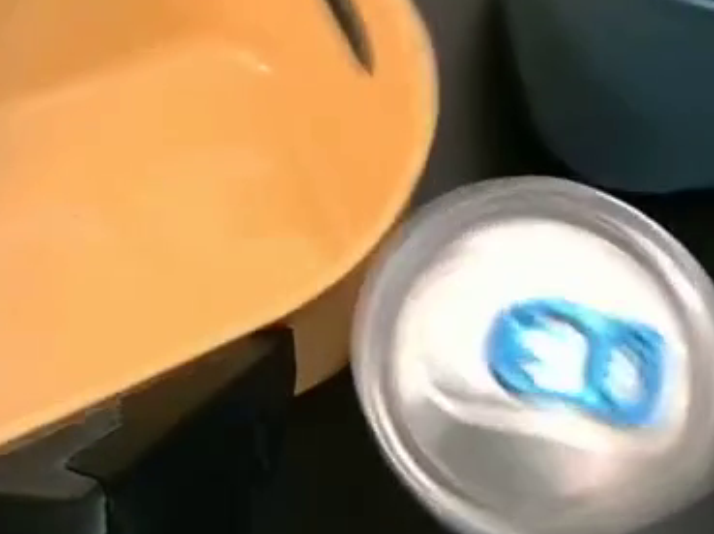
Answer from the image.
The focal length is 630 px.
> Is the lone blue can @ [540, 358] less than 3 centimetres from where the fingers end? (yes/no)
yes
